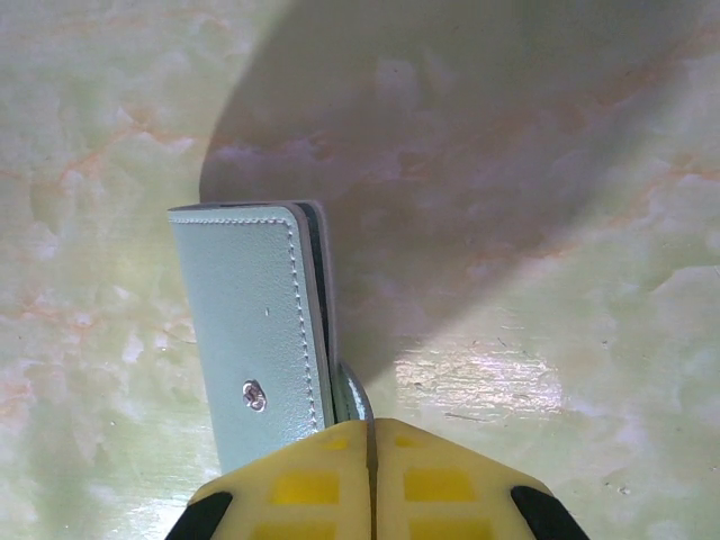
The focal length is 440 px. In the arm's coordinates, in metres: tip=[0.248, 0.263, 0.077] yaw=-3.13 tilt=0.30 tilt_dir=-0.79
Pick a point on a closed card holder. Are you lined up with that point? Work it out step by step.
Closed card holder: at (253, 326)
Spot straight below the gripper: (407, 332)
Offset right in the image ≈ -0.036 m
Offset up in the image ≈ 0.016 m
Image right, in the arm's axes = (cos(yaw), sin(yaw)) = (cos(-3.13), sin(-3.13)) = (-1.000, -0.012)
Image up, in the arm's axes = (-sin(yaw), cos(yaw)) = (0.012, -1.000)
Move = offset right × image right + offset up × image up = -0.036 × (-1.000, -0.012) + 0.016 × (0.012, -1.000) = (0.036, -0.016) m
New position = tip + move = (0.248, 0.263) + (0.036, -0.016) = (0.284, 0.247) m
Length of the move = √(0.036² + (-0.016)²) = 0.039 m
Lined up (within 0.02 m)? 0.039 ≥ 0.02, so no
